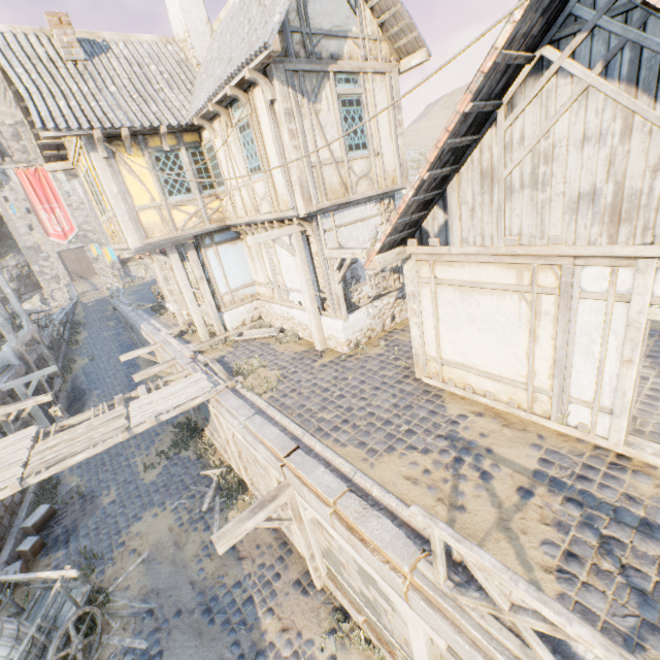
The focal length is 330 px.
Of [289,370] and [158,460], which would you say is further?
[158,460]

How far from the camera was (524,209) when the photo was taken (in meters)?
4.59

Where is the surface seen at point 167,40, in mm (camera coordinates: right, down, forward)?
(-5410, -9635, 10992)

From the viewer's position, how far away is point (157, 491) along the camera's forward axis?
1070 centimetres

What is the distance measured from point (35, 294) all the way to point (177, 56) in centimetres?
4585

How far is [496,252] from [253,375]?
23.0 ft

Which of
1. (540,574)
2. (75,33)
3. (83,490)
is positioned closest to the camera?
(540,574)

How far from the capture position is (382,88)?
28.7ft

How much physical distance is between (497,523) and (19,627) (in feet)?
28.4

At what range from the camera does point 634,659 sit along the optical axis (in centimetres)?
222

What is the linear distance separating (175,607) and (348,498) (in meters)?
5.69

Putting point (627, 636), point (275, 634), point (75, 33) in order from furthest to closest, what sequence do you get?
1. point (75, 33)
2. point (275, 634)
3. point (627, 636)

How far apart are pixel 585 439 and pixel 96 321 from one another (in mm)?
29611

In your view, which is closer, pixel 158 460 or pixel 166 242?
pixel 166 242

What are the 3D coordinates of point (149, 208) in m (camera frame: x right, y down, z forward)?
(-5.41, -3.62, 9.86)

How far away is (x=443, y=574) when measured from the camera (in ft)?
12.0

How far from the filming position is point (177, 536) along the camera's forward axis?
900 centimetres

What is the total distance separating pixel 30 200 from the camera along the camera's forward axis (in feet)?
129

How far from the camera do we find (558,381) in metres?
5.25

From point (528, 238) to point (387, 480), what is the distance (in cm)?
424

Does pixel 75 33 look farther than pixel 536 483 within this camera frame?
Yes

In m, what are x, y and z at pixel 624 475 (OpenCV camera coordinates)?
(4.12, 2.04, 4.62)

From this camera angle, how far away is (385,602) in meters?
5.03
